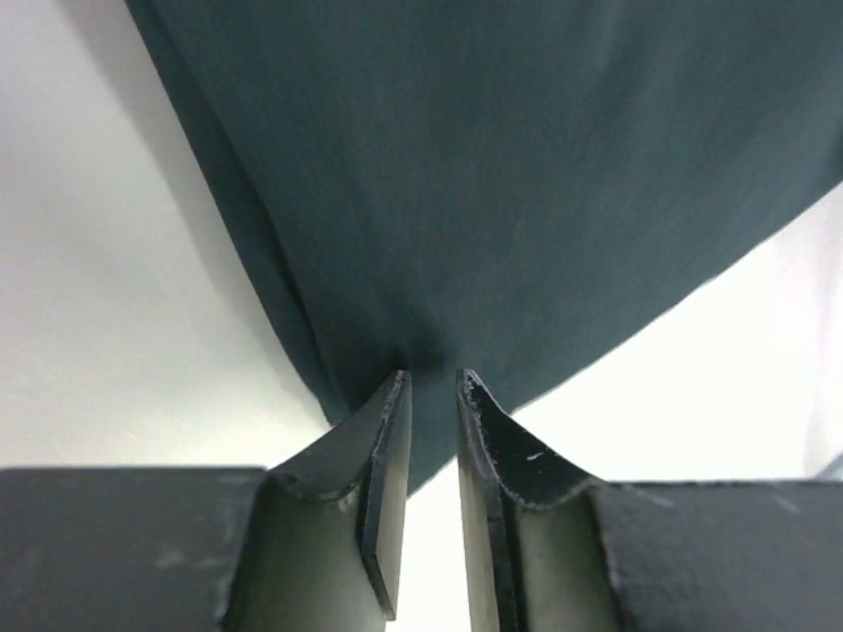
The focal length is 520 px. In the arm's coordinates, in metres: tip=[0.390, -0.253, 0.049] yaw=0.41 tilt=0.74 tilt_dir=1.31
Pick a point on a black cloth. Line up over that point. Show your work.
Black cloth: at (481, 184)
Going straight down, the gripper lands at: (410, 366)
Error right in the picture ≈ 0.024 m
Error up in the picture ≈ 0.055 m
Picture right, in the arm's axes = (cos(yaw), sin(yaw)) = (cos(0.41), sin(0.41)) = (0.917, 0.399)
Picture up, in the arm's axes = (-sin(yaw), cos(yaw)) = (-0.399, 0.917)
Move = error right × picture right + error up × picture up = 0.024 × (0.917, 0.399) + 0.055 × (-0.399, 0.917) = (0.000, 0.060) m
Goal = tip + move = (0.390, -0.253) + (0.000, 0.060) = (0.390, -0.193) m
Distance to move = √(0.000² + 0.060²) = 0.060 m
Lined up before moving (within 0.02 m)? 0.060 ≥ 0.02, so no
